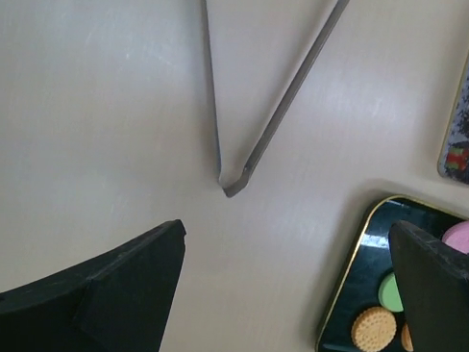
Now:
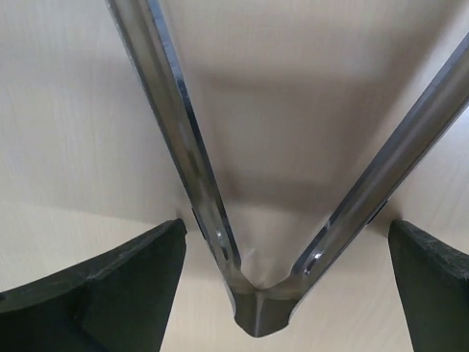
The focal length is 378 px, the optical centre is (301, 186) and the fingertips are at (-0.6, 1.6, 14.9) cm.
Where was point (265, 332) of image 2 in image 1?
[233, 194]
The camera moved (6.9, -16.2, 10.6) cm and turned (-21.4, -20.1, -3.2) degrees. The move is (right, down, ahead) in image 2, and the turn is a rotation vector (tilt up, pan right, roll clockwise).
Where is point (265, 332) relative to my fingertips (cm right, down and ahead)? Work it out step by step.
In image 1: (233, 194)
Lens distortion: small
With the camera's turn undone = (233, 194) rotated by (21.4, 20.1, 3.2) degrees = (372, 45)
Disparity in y = 45 - 332 = -287 px
Pixels from centre = 45 - 186 = -141 px
Depth = (focal length * move down - pixels from centre * move ahead) / disparity = (378 * (-16.2) - (-141) * 10.6) / (-287) = (-6123.6 - (-1494.6)) / (-287) = -4629 / (-287) = 16.1 cm
Right of the camera = (x - centre x) * depth / focal length = (265 - 301) * 16.1 / 378 = -1.5 cm
Down from the camera = (y - centre y) * depth / focal length = (332 - 186) * 16.1 / 378 = 6.2 cm
From the fingertips = (right, down, depth) - fingertips = (-1.5, 6.2, 16.1) - (-0.6, 1.6, 14.9) = (-0.9, 4.6, 1.2) cm
Would closing now pinch that exact spot? no
